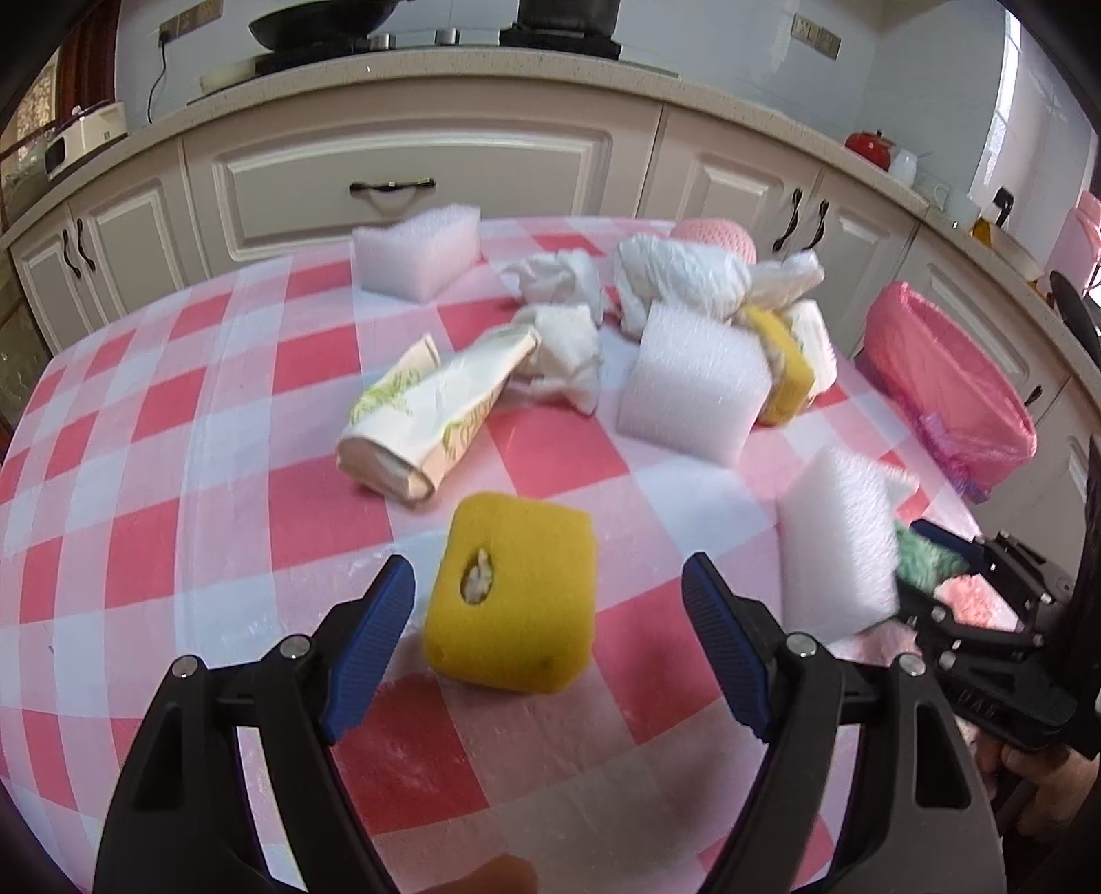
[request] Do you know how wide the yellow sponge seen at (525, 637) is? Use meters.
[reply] 0.053
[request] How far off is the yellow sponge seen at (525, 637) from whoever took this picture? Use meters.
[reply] 0.123
